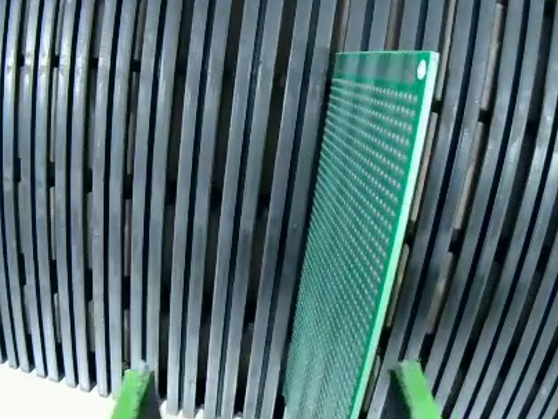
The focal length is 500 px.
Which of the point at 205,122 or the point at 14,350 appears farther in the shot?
the point at 14,350

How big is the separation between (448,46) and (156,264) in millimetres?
123

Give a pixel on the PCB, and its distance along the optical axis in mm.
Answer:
(368,250), 101 mm

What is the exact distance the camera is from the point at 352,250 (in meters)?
0.11

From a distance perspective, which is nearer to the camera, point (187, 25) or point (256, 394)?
point (187, 25)

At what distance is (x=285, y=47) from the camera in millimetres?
153

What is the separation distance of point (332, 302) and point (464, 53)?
85 millimetres

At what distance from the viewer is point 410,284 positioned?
6.41 inches

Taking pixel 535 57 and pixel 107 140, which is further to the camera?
pixel 107 140

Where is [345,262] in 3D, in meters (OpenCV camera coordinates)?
(0.016, 0.012, 0.117)

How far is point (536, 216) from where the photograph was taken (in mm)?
151

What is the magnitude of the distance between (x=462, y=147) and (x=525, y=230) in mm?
36

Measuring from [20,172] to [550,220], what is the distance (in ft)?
0.64

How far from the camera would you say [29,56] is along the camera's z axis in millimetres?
159

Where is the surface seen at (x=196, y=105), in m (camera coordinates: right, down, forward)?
(-0.026, -0.034, 0.158)

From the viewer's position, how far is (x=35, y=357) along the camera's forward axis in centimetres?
19.5

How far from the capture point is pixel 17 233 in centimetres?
18.1

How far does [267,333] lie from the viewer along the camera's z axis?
178 millimetres
